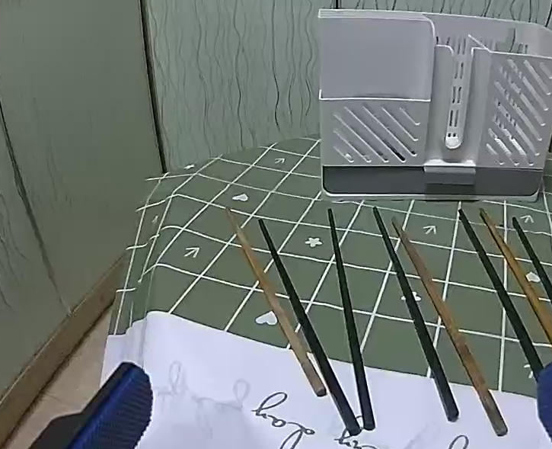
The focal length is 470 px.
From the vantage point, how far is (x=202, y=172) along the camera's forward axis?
1.770ft

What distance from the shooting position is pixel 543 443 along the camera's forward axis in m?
0.22

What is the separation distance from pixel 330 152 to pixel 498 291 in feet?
0.68

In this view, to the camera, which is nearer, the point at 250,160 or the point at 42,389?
the point at 250,160

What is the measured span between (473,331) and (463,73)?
237mm

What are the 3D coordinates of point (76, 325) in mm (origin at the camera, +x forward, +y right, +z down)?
(926, -433, 210)

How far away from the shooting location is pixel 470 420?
0.813ft

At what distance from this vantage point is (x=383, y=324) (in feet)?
1.07

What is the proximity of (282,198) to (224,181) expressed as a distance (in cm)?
7.5

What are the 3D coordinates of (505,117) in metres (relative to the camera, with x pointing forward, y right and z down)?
(0.408, 0.220, -0.106)

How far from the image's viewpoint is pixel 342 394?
0.906 ft

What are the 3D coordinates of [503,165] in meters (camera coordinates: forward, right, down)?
(0.437, 0.231, -0.062)

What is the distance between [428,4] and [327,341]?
0.72 m

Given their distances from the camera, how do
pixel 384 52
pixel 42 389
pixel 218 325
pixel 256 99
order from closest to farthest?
1. pixel 218 325
2. pixel 384 52
3. pixel 42 389
4. pixel 256 99

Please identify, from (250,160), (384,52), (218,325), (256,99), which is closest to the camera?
(218,325)

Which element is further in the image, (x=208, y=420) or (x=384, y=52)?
(x=384, y=52)

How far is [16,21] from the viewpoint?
0.66 meters

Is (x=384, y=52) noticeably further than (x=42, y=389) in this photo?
No

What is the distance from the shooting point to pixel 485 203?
456 millimetres

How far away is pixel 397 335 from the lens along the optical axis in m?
0.31

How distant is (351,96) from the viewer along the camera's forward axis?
1.443 feet

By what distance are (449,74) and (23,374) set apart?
0.86 meters

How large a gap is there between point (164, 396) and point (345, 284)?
0.16m
